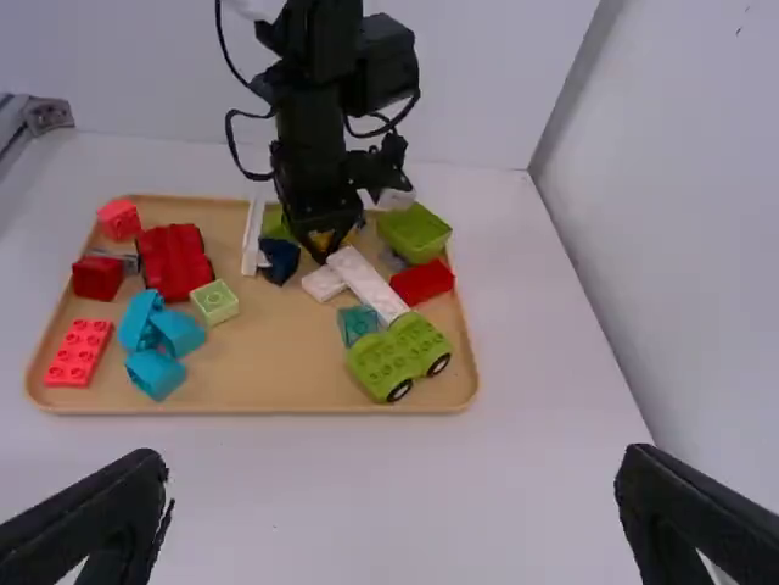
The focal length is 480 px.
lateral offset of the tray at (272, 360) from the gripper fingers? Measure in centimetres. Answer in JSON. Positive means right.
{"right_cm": -11.0}
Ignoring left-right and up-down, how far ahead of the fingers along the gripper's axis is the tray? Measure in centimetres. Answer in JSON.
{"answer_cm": 29.6}
